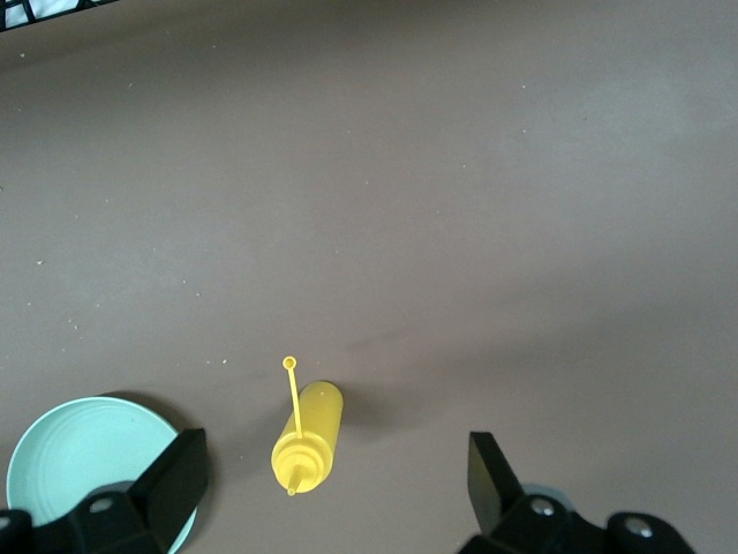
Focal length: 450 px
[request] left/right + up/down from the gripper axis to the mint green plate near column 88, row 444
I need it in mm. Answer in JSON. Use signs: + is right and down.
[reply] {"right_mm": -293, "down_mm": 155}
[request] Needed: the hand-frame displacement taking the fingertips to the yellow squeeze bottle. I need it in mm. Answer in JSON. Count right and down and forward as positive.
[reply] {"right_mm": -39, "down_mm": 88, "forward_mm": 160}
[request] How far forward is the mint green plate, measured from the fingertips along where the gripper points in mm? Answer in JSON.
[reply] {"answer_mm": 300}
